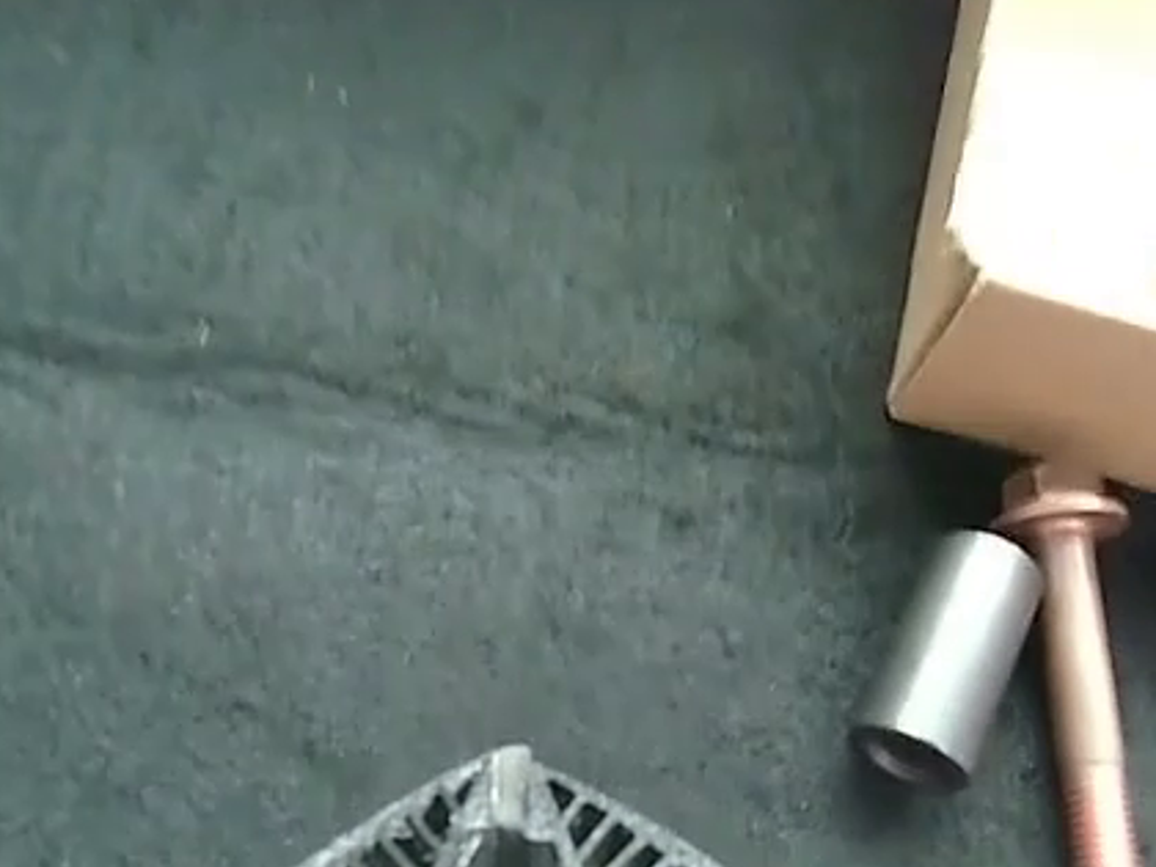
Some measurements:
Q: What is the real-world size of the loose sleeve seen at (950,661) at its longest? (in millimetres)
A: It measures roughly 39 mm.
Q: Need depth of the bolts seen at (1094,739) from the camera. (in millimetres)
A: Depth: 182 mm.
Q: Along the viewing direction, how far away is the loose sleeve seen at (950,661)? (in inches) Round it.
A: Roughly 7 in.
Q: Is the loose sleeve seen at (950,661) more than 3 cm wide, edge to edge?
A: no
